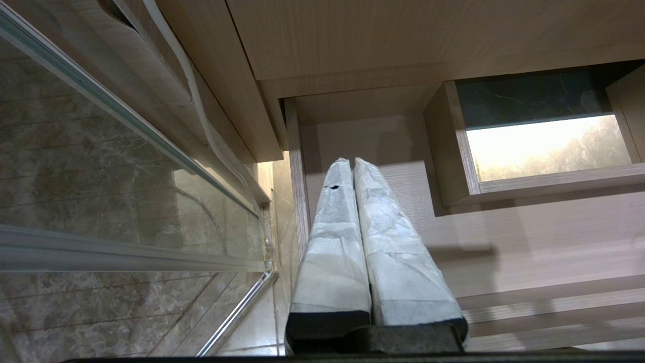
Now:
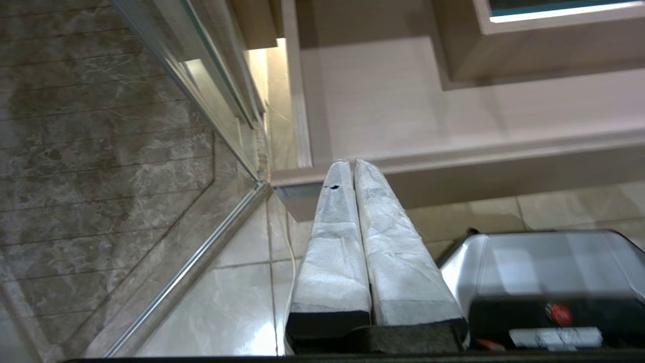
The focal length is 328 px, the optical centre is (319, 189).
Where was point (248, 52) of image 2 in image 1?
[255, 164]
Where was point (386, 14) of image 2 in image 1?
[386, 138]
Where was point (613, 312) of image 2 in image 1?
out of view
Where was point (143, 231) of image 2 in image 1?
[159, 317]
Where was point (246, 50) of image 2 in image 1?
[253, 163]
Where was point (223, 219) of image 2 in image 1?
[233, 307]
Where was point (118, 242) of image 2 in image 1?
[136, 327]
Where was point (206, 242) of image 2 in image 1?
[218, 330]
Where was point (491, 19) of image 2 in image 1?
[478, 184]
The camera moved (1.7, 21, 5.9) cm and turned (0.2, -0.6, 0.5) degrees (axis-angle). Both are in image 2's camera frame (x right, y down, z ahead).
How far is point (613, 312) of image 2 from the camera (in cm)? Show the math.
Match in image 1: out of view, so can't triangulate
Estimated depth ≈ 45.3 cm
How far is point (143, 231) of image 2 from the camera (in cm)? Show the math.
Match in image 1: (159, 317)
Lens distortion: small
Corrected for the turn = (159, 317) rotated by (-0.2, 0.6, -0.5) degrees = (164, 319)
Disparity in y = 319 - 231 = 88 px
Pixels from centre = 319 - 189 = 130 px
Depth = (focal length × move down - pixels from centre × move ahead) / disparity = (328 × 21 - 130 × 5.9) / 88 = (6888 - 767) / 88 = 6121 / 88 = 69.6 cm
